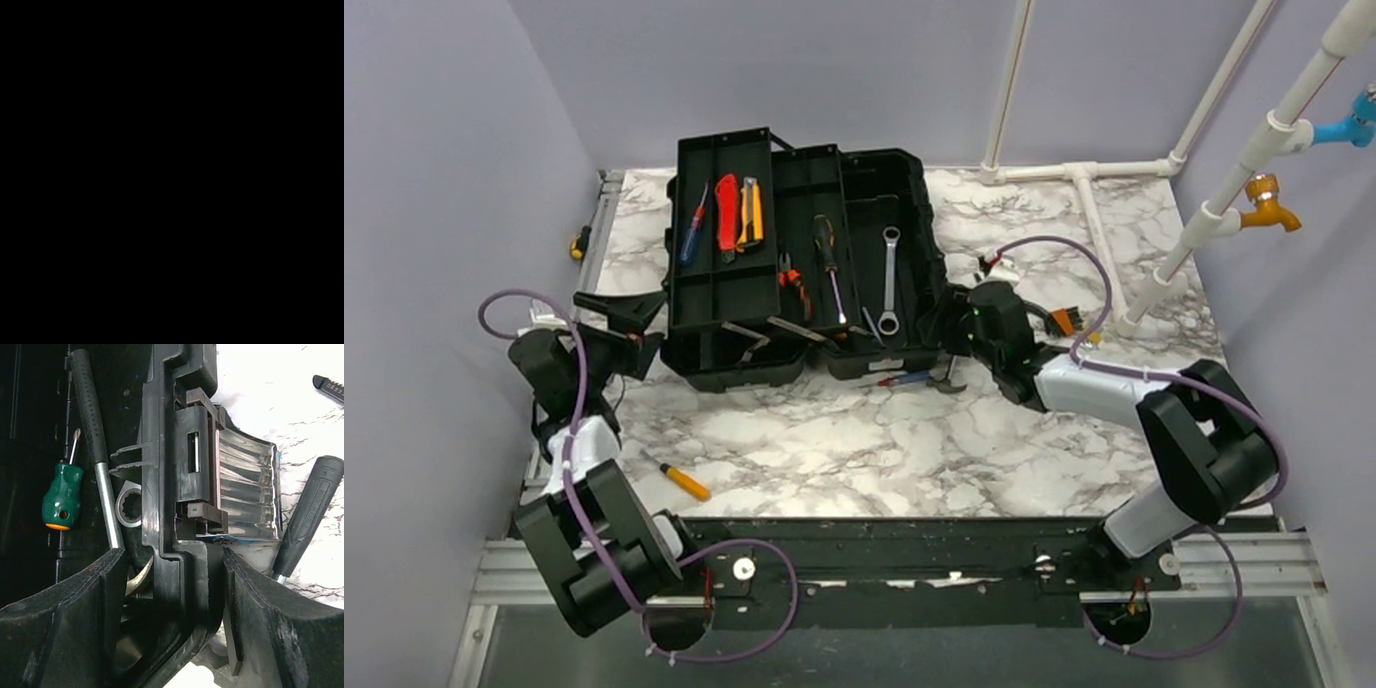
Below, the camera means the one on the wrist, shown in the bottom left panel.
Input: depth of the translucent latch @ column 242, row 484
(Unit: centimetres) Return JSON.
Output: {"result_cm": 15.8}
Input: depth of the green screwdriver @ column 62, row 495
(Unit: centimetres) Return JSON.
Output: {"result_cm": 25.7}
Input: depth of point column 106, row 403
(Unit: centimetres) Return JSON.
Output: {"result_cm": 27.5}
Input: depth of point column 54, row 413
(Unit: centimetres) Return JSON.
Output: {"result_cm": 29.0}
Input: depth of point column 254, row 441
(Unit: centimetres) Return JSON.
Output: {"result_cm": 16.8}
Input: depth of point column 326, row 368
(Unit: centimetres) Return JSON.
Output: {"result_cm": 18.6}
